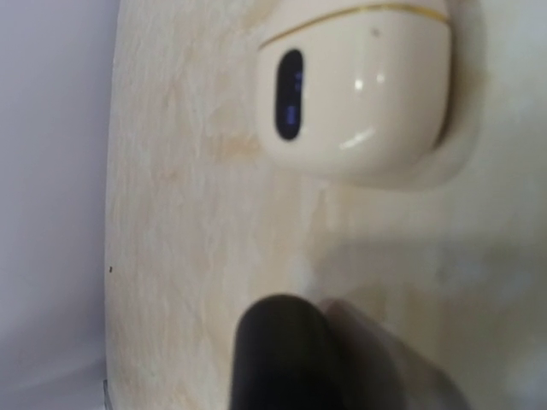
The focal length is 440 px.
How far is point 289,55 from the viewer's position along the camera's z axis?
8.6 cm

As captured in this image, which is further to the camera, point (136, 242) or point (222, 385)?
point (136, 242)

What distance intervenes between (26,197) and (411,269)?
66.3 cm

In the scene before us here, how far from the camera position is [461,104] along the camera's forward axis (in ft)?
0.249

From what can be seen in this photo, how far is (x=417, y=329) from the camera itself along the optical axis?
0.085m

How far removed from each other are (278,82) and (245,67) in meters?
0.081

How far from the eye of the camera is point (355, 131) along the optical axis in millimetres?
73

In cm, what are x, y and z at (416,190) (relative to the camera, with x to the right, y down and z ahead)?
(3.0, -0.3, 8.6)

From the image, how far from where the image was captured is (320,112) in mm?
78

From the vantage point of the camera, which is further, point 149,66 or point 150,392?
point 149,66

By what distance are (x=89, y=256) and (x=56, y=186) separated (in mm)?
123

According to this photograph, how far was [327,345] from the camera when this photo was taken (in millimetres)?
91

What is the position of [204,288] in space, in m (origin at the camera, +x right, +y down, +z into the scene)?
(-0.031, 0.040, 0.205)

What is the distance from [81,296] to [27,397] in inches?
7.95

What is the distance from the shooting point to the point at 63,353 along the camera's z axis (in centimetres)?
66.0

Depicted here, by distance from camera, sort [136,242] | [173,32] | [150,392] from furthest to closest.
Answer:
[136,242]
[150,392]
[173,32]

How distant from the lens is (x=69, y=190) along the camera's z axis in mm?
644

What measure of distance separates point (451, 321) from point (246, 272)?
9.5 cm

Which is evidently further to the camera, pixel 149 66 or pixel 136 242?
pixel 136 242

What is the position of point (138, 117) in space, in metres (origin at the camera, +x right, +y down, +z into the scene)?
(-0.119, -0.080, 0.384)

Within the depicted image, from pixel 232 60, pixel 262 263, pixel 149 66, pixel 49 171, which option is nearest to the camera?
pixel 262 263

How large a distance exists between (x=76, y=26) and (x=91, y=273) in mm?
395

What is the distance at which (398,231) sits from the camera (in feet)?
0.298
